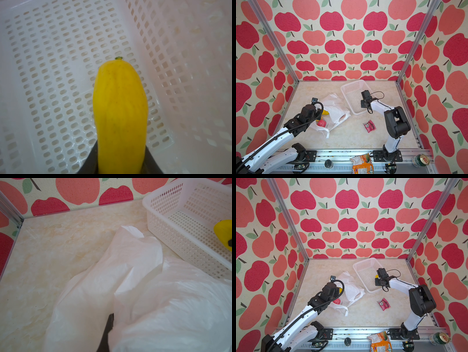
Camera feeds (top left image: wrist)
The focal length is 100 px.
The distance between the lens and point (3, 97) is 5.8 in.
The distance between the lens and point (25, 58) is 6.0 in.
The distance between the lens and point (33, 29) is 6.1 in.
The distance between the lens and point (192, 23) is 2.8 in.
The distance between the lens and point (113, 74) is 2.8 in.
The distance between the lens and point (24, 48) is 6.0 in.
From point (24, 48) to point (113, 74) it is 6.6 in.
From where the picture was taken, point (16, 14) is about 6.2 in away.
